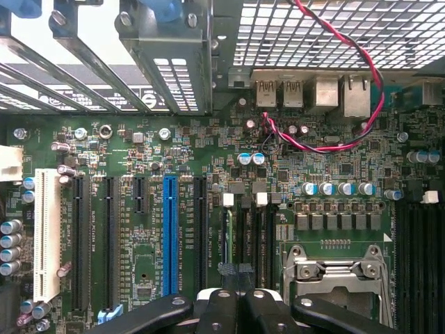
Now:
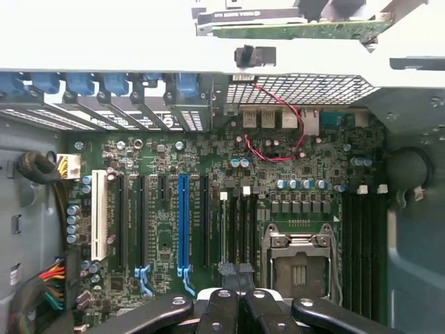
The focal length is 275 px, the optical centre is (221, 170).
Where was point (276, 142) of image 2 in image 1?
[304, 129]
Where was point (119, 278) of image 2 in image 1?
[79, 324]
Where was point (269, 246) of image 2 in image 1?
[293, 278]
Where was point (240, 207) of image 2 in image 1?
[251, 221]
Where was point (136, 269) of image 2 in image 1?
[101, 313]
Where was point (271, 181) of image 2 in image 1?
[296, 185]
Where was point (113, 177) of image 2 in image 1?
[68, 178]
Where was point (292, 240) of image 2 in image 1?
[326, 269]
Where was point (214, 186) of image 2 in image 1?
[214, 192]
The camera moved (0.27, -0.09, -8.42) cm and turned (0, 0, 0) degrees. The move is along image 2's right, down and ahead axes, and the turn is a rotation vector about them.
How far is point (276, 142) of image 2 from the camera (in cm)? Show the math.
Same point in image 1: (304, 129)
Lens distortion: small
Corrected for the turn = (304, 129) rotated by (0, 0, 0) degrees = (304, 129)
Parallax in x = 304 − 276 = 28 px
Pixels from centre = 304 − 221 = 83 px
Depth = (focal length × move right − pixels from centre × move ahead) ÷ parallax = (275 × 0.27 − 83 × (-8.42)) ÷ 28 = (74.25 − (-698.86)) ÷ 28 = 773.11 ÷ 28 = 27.6 cm
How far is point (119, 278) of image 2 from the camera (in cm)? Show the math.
Same point in image 1: (79, 324)
Lens distortion: small
Corrected for the turn = (79, 324) rotated by (0, 0, 0) degrees = (79, 324)
Parallax in y = 324 − 278 = 46 px
Pixels from centre = 324 − 170 = 154 px
Depth = (focal length × move down − pixels from centre × move ahead) ÷ parallax = (275 × (-0.09) − 154 × (-8.42)) ÷ 46 = (-24.75 − (-1296.68)) ÷ 46 = 1271.93 ÷ 46 = 27.7 cm
